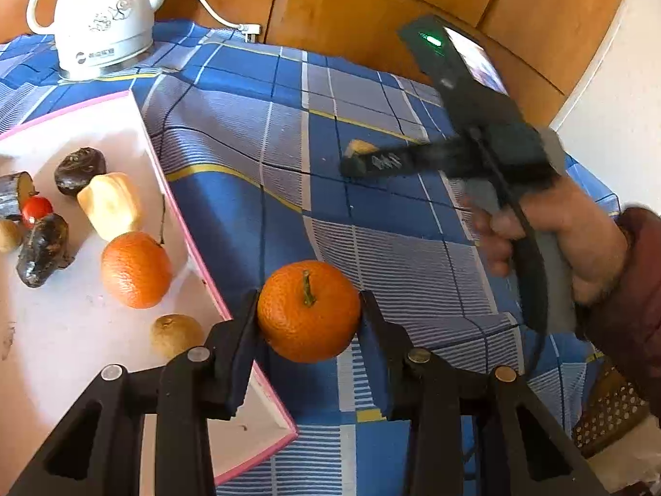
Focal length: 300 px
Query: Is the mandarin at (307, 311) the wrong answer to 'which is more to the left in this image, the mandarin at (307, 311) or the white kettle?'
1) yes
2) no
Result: 1
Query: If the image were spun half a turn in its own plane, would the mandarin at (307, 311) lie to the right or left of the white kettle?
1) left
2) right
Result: 1
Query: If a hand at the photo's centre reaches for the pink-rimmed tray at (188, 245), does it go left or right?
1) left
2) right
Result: 1
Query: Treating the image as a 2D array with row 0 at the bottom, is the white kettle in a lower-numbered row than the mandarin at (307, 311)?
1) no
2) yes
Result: 1
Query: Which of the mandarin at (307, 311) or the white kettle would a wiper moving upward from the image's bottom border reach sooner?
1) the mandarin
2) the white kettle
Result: 1
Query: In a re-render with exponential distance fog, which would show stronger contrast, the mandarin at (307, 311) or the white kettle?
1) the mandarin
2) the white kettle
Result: 1
